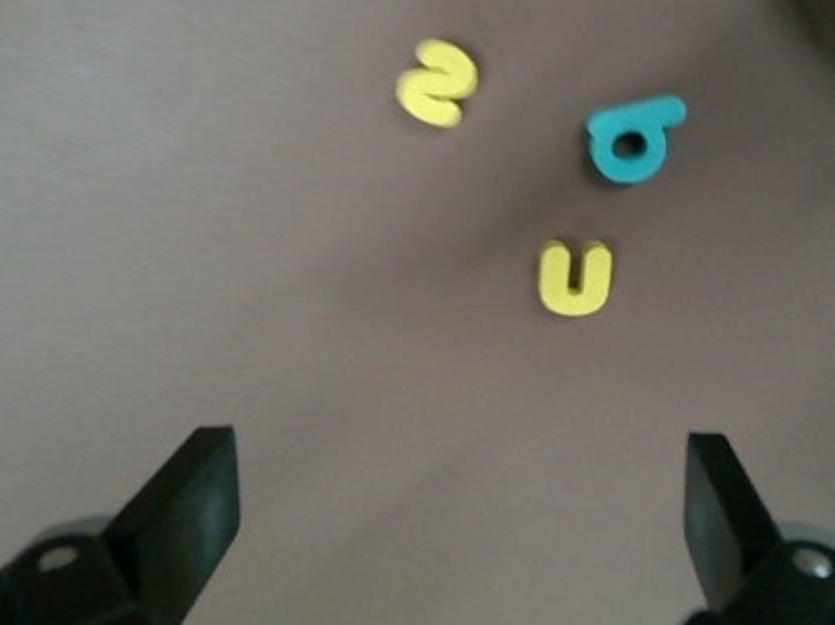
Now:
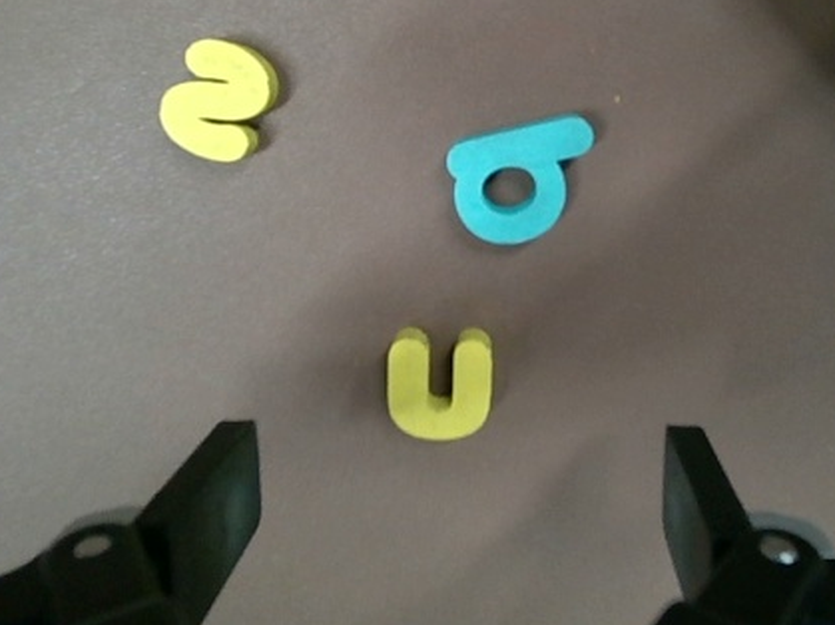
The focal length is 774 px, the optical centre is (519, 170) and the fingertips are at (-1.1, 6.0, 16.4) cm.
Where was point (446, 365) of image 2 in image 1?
[580, 264]
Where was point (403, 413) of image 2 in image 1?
[550, 296]
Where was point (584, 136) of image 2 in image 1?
[680, 110]
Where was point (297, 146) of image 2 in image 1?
[487, 113]
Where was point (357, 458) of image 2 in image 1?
[516, 329]
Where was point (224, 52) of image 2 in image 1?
[443, 50]
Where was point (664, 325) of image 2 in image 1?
[726, 239]
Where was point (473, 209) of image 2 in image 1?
[604, 159]
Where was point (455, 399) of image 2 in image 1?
[585, 287]
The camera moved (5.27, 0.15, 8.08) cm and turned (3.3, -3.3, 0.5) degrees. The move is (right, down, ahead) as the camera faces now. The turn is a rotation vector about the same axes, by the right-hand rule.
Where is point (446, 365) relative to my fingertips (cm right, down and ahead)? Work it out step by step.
Match in image 1: (580, 264)
Lens distortion: small
With the camera's turn undone = (580, 264) rotated by (-3.3, 3.3, -0.5) degrees = (627, 310)
Disparity in x = 627 − 446 = 181 px
Pixels from centre = 627 − 519 = 108 px
Depth = (focal length × move right − pixels from centre × move ahead) ÷ disparity = (774 × 5.27 − 108 × 8.08) ÷ 181 = (4078.98 − 872.64) ÷ 181 = 3206.34 ÷ 181 = 17.7 cm
Right of the camera = (x − centre x) × depth ÷ focal length = (446 − 519) × 17.7 ÷ 774 = -1.7 cm
Down from the camera = (y − centre y) × depth ÷ focal length = (365 − 170) × 17.7 ÷ 774 = 4.5 cm
Offset = (right, down, depth) − fingertips = (-1.7, 4.5, 17.7) − (-1.1, 6.0, 16.4) = (-0.6, -1.5, 1.3) cm
Between the fingers? maybe
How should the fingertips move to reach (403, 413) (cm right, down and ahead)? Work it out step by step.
Match in image 1: (550, 296)
Lens distortion: small
With the camera's turn undone = (550, 296) rotated by (-3.3, 3.3, -0.5) degrees = (597, 342)
Disparity in x = 597 − 403 = 194 px
Pixels from centre = 597 − 519 = 78 px
Depth = (focal length × move right − pixels from centre × move ahead) ÷ disparity = (774 × 5.27 − 78 × 8.08) ÷ 194 = (4078.98 − 630.24) ÷ 194 = 3448.74 ÷ 194 = 17.8 cm
Right of the camera = (x − centre x) × depth ÷ focal length = (403 − 519) × 17.8 ÷ 774 = -2.7 cm
Down from the camera = (y − centre y) × depth ÷ focal length = (413 − 170) × 17.8 ÷ 774 = 5.6 cm
Offset = (right, down, depth) − fingertips = (-2.7, 5.6, 17.8) − (-1.1, 6.0, 16.4) = (-1.6, -0.4, 1.4) cm
Between the fingers? maybe
